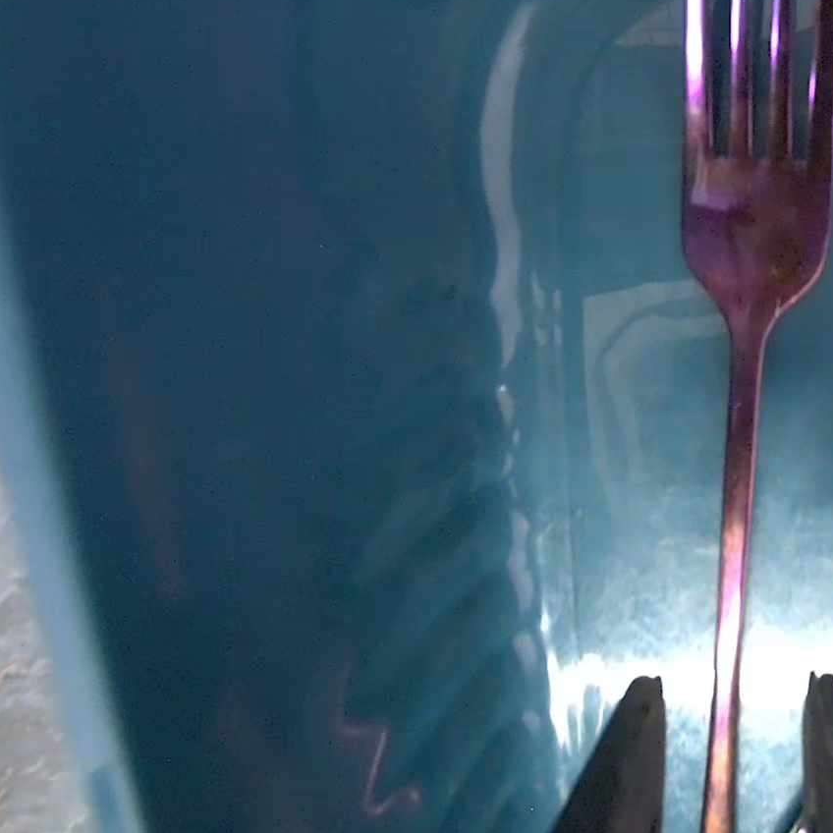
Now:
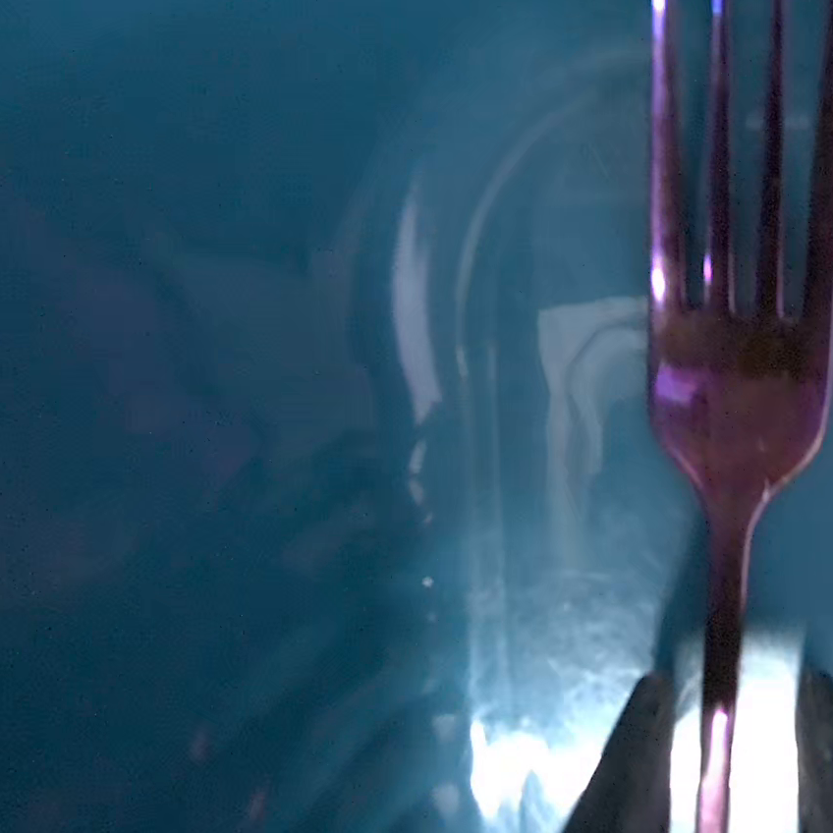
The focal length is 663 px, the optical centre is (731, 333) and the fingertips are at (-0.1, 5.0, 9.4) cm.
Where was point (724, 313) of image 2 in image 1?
[744, 155]
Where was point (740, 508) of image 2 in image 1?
[756, 324]
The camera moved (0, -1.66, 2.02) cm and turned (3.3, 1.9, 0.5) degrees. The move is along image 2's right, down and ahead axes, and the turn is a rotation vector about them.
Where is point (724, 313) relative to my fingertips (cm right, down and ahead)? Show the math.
Same point in image 1: (744, 155)
Lens distortion: small, but non-square pixels can throw off triangulation
Depth ~ 7.8 cm
Right of the camera = (x - centre x) * depth / focal length = (724 - 731) * 7.8 / 663 = -0.1 cm
Down from the camera = (y - centre y) * depth / focal length = (313 - 333) * 7.8 / 663 = -0.2 cm
Offset = (right, down, depth) - fingertips = (-0.1, -0.2, 7.8) - (-0.1, 5.0, 9.4) = (0.0, -5.2, -1.6) cm
Between the fingers? no
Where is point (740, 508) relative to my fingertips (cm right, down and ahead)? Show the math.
Same point in image 1: (756, 324)
Lens distortion: small
Without the rotation = (756, 324) rotated by (-3.3, -1.9, -0.5) degrees = (734, 362)
Parallax in y = 362 - 508 = -146 px
Pixels from centre = 362 - 333 = 29 px
Depth = (focal length * move down - pixels from centre * move ahead) / parallax = (663 * (-1.66) - 29 * 2.02) / (-146) = (-1100.58 - 58.58) / (-146) = -1159.16 / (-146) = 7.9 cm
Right of the camera = (x - centre x) * depth / focal length = (740 - 731) * 7.9 / 663 = 0.1 cm
Down from the camera = (y - centre y) * depth / focal length = (508 - 333) * 7.9 / 663 = 2.1 cm
Offset = (right, down, depth) - fingertips = (0.1, 2.1, 7.9) - (-0.1, 5.0, 9.4) = (0.2, -2.9, -1.5) cm
Between the fingers? no
